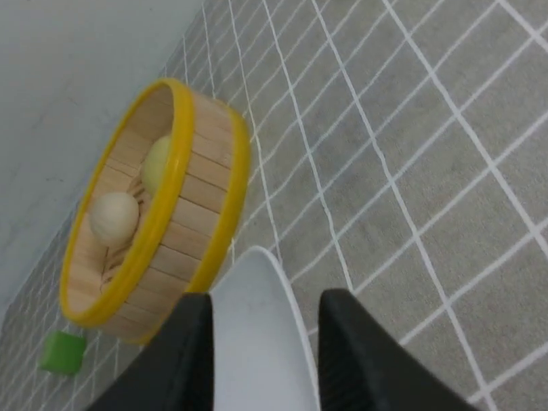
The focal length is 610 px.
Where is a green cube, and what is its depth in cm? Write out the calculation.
Location: (64, 345)
Edges: (42, 348), (82, 358)
Size in the image = √((82 − 42)² + (358 − 348)²) = 41 px
Real size ≈ 4.2 cm
Distance from the camera = focal length × real size / size in the image = 610 × 4.2 / 41 = 62.5 cm
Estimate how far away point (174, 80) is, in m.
0.532
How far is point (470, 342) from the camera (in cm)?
25.0
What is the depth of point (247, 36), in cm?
60.6
